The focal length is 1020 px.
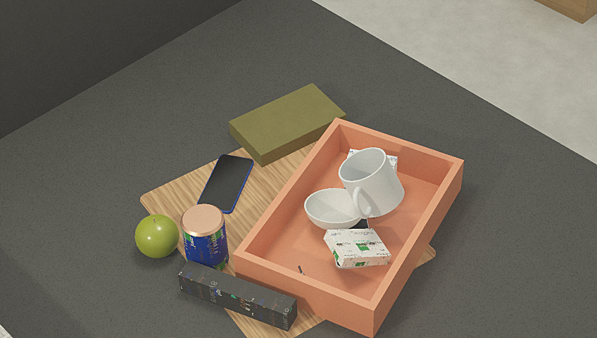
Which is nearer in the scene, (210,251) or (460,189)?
(210,251)

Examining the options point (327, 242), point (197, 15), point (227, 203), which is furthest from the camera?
point (197, 15)

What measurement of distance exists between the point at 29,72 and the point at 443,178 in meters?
0.83

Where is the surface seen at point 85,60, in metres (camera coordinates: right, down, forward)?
(-0.437, -0.223, 2.086)

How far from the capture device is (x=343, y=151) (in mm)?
1963

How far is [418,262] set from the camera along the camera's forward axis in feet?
5.81

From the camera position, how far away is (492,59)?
123.33 inches

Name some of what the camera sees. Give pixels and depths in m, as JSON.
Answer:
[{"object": "phone", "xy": [226, 182], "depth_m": 1.911}]

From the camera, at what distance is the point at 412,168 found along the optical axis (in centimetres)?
189.9

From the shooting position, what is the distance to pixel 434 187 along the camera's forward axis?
6.209 ft

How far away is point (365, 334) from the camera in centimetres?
166.1

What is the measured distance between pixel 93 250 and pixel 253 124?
401mm

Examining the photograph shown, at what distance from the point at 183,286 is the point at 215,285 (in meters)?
0.07

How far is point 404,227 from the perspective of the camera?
71.87 inches

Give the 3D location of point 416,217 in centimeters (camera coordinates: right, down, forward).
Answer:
(21.3, 8.9, 184.0)

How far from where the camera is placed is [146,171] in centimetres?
195.2

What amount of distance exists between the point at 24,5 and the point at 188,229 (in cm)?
56.6

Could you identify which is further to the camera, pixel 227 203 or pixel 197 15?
pixel 197 15
